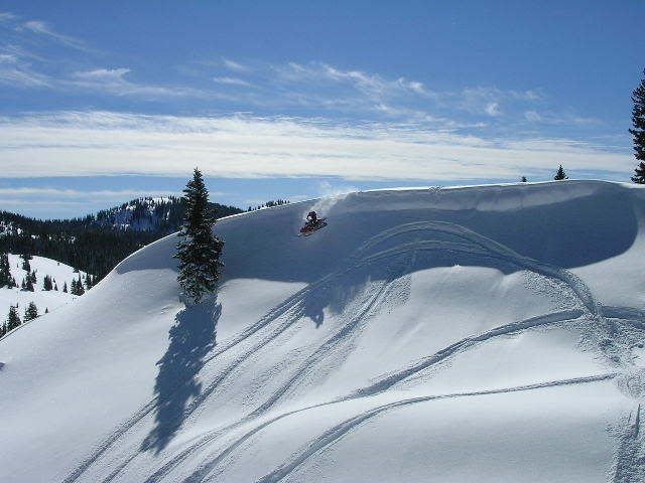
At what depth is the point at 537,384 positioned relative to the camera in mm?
14953

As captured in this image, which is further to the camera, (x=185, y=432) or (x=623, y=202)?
(x=623, y=202)

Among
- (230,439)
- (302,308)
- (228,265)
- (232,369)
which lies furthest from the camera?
(228,265)

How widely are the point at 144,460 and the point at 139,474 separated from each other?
2.00 feet

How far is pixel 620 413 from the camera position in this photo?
42.2ft

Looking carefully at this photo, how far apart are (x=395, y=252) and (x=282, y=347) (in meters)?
8.78

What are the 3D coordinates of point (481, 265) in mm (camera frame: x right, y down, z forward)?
(7713, 1151, 23547)

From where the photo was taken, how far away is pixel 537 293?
20.4 m

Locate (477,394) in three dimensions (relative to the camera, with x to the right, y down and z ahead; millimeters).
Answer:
(4821, 4790, 15102)

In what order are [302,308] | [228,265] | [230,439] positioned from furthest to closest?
1. [228,265]
2. [302,308]
3. [230,439]

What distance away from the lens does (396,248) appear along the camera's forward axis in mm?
26562

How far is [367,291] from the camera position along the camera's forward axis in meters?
23.7

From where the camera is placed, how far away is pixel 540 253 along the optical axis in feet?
77.5

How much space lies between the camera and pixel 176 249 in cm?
3088

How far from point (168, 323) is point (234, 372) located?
280 inches

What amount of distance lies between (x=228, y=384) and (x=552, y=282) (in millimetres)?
14424

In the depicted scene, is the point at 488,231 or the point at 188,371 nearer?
the point at 188,371

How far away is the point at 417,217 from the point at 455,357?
40.2 ft

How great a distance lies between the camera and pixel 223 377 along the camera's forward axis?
64.7 ft

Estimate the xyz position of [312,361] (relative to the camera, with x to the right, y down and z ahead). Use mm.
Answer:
(-386, 4858, 19547)

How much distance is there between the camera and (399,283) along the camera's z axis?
77.4 ft

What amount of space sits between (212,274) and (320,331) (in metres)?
8.42
